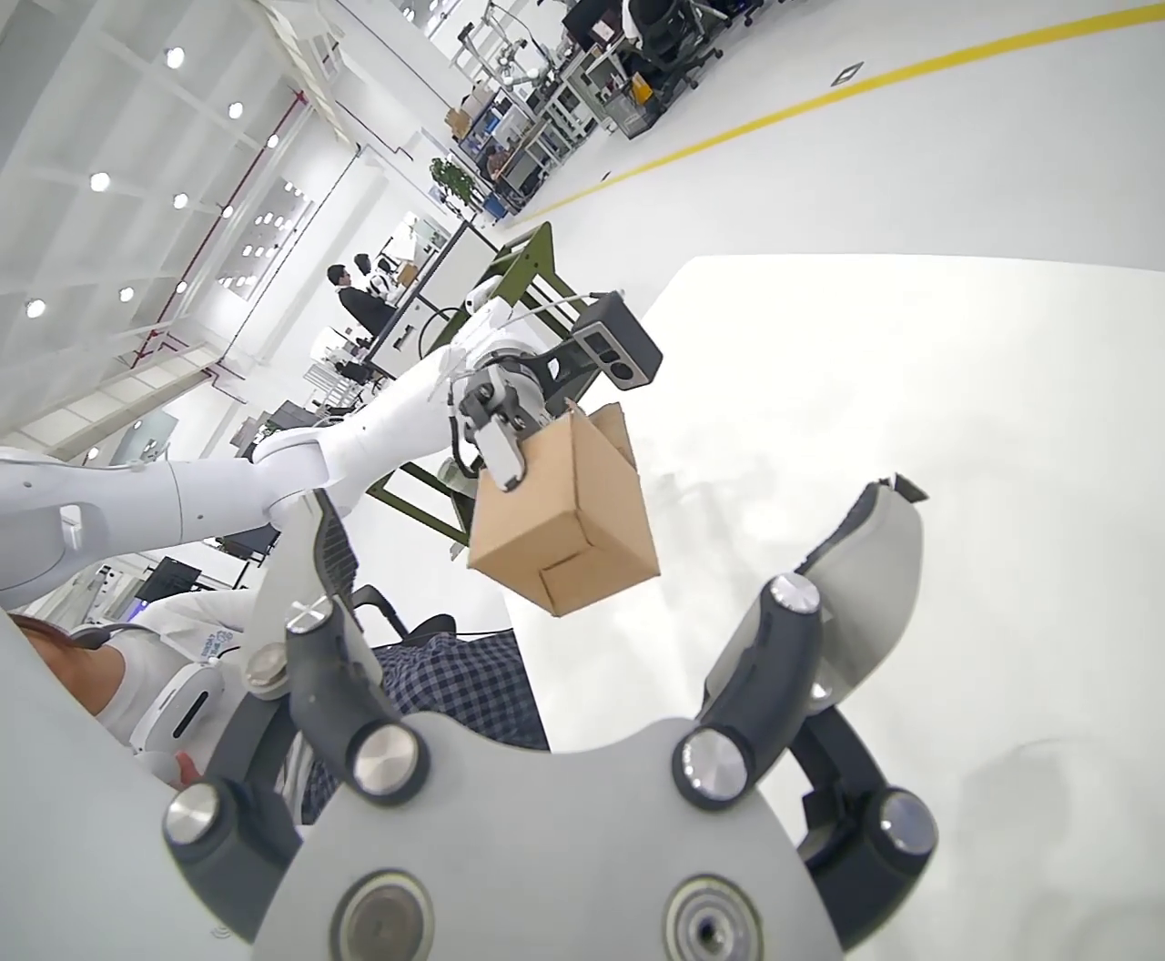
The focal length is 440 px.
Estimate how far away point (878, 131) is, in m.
1.420
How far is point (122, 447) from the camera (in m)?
4.753
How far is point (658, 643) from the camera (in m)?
0.405
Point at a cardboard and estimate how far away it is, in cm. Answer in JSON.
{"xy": [568, 539], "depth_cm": 23.8}
